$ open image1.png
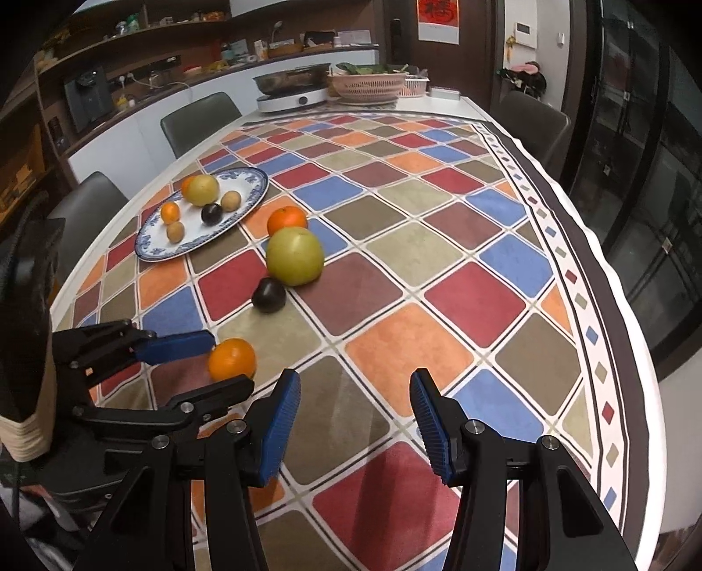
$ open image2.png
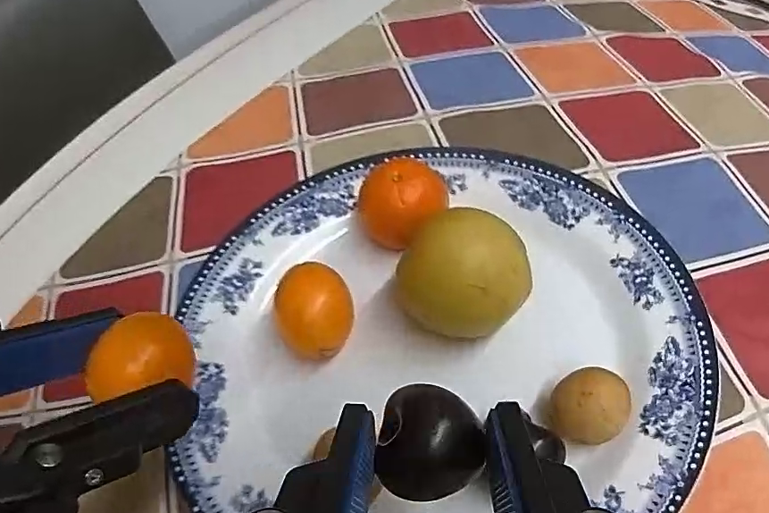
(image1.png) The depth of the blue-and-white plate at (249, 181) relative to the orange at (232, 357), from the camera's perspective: farther.
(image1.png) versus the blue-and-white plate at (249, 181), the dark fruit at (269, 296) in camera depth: closer
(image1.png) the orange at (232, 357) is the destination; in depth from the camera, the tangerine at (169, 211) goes closer
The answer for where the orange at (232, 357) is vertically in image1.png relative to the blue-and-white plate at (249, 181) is down.
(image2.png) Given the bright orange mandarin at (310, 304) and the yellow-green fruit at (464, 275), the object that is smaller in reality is the bright orange mandarin.
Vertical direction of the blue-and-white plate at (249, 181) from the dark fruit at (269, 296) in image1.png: up
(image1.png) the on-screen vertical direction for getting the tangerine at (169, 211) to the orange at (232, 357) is down
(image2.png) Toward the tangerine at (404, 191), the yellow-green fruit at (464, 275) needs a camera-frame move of 2 cm to the left, 3 cm up and 4 cm forward.
